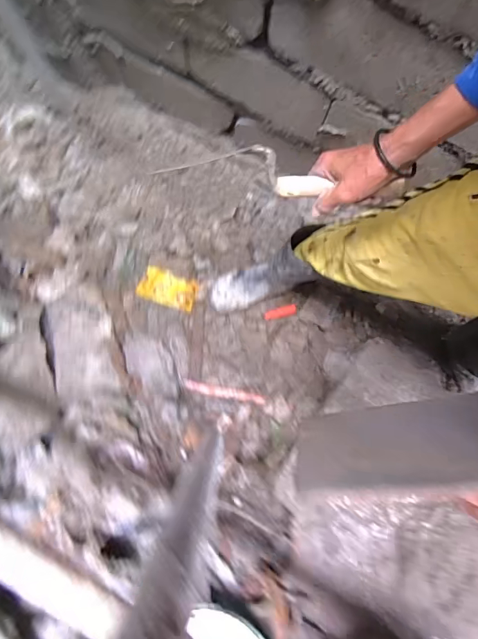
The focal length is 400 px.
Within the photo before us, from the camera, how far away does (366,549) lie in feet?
3.082

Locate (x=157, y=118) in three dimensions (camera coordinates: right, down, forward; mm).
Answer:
(-276, -685, 1308)

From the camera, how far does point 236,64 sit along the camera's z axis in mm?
937

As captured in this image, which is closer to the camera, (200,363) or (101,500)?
(101,500)

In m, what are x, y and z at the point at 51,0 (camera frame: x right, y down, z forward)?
(-0.496, -0.844, 0.999)

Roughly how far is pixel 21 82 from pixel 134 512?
1432mm

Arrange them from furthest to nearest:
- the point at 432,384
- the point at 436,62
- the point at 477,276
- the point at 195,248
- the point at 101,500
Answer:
the point at 195,248, the point at 432,384, the point at 101,500, the point at 436,62, the point at 477,276

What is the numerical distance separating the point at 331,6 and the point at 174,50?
488 mm

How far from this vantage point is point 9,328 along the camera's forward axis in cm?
107.3

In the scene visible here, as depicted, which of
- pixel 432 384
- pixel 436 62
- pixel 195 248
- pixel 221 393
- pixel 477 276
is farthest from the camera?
pixel 195 248

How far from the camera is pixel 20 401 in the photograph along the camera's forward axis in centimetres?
96.7

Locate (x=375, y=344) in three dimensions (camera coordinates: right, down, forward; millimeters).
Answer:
(344, 62, 1011)

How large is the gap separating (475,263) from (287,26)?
0.575 metres

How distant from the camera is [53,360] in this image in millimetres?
1078

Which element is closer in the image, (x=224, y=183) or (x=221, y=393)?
(x=221, y=393)

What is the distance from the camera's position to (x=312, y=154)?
42.80 inches

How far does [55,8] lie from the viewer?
3.350ft

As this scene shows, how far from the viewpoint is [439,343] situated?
45.35 inches

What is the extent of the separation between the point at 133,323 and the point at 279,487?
1.921ft

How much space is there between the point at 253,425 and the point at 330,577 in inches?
14.61

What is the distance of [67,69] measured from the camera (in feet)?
4.106

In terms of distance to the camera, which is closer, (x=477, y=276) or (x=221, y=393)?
(x=477, y=276)

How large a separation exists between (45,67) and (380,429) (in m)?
1.441
